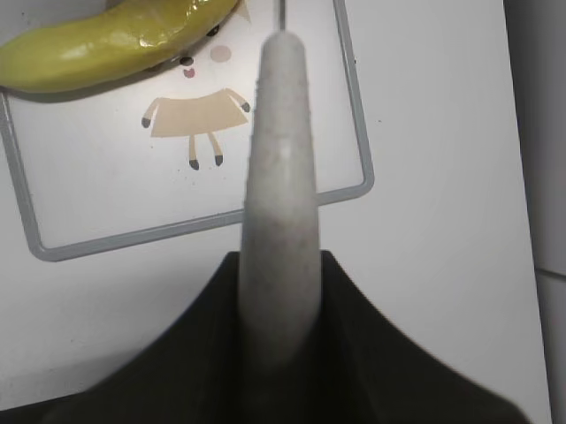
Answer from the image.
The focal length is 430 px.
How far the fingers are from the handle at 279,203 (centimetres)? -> 4.0 centimetres away.
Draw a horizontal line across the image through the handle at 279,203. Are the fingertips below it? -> Yes.
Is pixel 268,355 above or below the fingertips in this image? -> Pixel 268,355 appears below the fingertips in the image.
